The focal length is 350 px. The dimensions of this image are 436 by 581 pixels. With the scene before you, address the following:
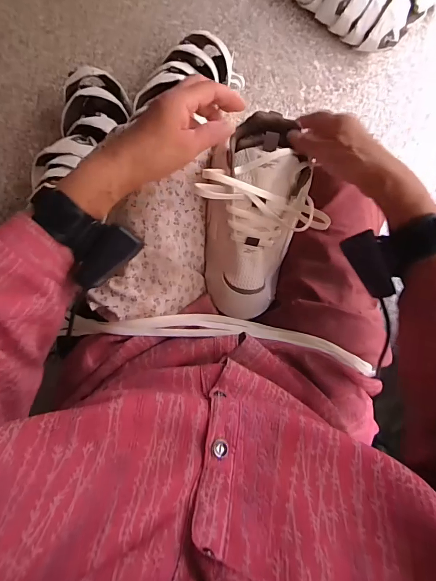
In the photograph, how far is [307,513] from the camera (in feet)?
0.748

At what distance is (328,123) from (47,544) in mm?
432

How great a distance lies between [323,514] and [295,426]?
2.26 inches

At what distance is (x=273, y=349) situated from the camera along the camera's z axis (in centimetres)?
39.1

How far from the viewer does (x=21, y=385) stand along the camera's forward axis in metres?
0.321

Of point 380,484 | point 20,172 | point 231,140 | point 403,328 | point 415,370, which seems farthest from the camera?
point 20,172

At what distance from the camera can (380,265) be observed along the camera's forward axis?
1.146 ft

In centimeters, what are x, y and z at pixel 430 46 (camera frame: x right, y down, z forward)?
(56.9, -65.3, 93.6)

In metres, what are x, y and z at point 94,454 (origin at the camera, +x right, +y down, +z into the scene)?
(-0.086, 0.115, 0.244)

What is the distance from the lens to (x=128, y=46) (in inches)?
34.61

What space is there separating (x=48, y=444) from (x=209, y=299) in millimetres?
246

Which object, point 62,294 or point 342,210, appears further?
point 342,210

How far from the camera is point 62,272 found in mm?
323

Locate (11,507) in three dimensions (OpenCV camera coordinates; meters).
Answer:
(-0.119, 0.125, 0.201)

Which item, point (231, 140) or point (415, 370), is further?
point (231, 140)

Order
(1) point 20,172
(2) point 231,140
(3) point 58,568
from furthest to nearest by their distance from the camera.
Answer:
(1) point 20,172, (2) point 231,140, (3) point 58,568

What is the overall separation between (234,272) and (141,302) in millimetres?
114

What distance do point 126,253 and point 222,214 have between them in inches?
5.36

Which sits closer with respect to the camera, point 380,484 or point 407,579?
point 407,579

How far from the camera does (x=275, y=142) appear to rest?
1.290 feet

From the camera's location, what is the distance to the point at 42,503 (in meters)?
0.207

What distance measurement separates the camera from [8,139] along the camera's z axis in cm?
82.1

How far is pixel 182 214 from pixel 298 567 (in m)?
0.339
